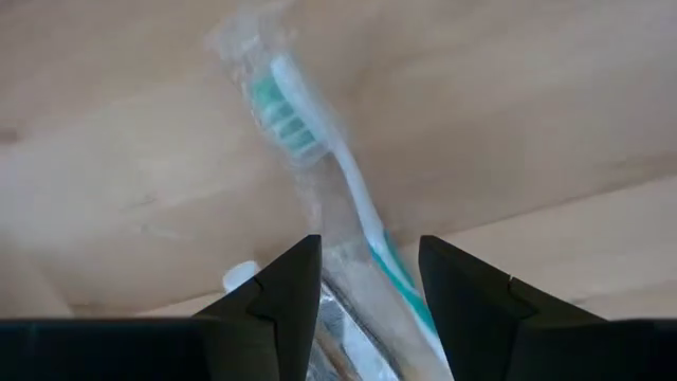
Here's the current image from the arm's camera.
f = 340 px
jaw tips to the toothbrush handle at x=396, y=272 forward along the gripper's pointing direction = 2.9 cm
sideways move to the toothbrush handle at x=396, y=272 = right by 1.3 cm
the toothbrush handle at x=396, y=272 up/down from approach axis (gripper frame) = down by 2.6 cm
